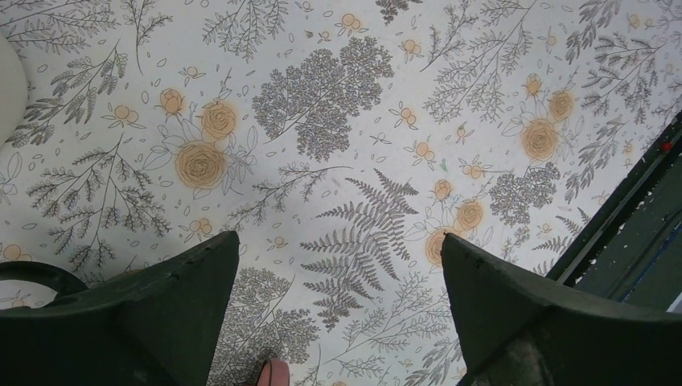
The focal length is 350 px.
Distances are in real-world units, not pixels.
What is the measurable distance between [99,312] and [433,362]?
350mm

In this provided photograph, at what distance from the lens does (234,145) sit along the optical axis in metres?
0.293

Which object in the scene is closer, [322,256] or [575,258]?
[322,256]

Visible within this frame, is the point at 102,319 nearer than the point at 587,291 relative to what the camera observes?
Yes

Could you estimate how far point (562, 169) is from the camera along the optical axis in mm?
357

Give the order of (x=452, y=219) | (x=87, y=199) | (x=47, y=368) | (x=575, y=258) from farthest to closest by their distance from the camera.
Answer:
(x=575, y=258)
(x=452, y=219)
(x=87, y=199)
(x=47, y=368)

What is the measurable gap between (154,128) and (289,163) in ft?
0.367

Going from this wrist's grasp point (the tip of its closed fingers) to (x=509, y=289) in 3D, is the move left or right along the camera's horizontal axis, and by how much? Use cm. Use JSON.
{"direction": "right", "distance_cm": 4.5}

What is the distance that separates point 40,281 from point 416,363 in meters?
0.331

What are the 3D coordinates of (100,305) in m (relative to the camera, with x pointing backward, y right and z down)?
(-0.071, -0.050, 0.022)

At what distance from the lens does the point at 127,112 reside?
27.5cm

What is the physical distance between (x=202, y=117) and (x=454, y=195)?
240mm

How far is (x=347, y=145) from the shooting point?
31.1cm

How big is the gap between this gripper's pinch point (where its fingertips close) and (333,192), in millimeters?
166

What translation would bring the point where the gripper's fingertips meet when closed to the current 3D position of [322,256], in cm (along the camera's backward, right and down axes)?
(-16.8, -1.6, 3.6)

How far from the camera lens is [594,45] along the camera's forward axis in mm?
350

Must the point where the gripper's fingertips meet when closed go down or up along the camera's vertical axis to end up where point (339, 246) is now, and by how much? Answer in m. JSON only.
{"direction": "down", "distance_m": 0.027}

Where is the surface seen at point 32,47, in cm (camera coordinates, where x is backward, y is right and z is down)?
(-25.8, -23.3, -11.2)

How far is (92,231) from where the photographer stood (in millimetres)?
278

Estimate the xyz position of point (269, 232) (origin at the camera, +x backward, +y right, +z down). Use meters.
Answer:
(-0.306, -0.065, 0.031)

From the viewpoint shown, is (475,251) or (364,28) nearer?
(475,251)

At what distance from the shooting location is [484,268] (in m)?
0.103

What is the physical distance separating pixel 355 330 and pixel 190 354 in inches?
9.78

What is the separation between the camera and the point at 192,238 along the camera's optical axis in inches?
11.59

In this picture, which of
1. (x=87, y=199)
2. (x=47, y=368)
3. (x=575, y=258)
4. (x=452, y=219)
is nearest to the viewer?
(x=47, y=368)

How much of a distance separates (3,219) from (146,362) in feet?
0.936

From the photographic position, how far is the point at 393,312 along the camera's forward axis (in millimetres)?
337
